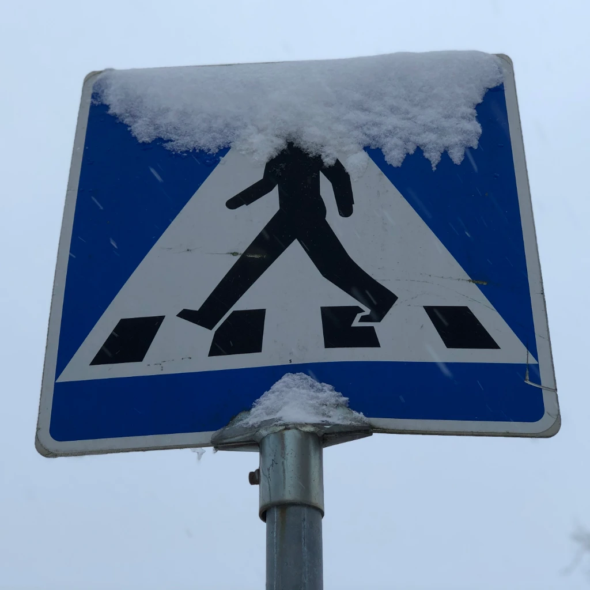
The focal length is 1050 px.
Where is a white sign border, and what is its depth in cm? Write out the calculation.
Location: (378, 426)
Edges: (49, 337), (544, 309)
Apparent size = sqrt((544 - 49)^2 + (337 - 309)^2) = 496 px
True size: about 64.0 cm
Depth = focal length * true size / apparent size = 1050 * 64.0 / 496 = 135.5 cm
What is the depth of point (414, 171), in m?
1.50
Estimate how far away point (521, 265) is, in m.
1.42
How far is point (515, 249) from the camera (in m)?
1.43
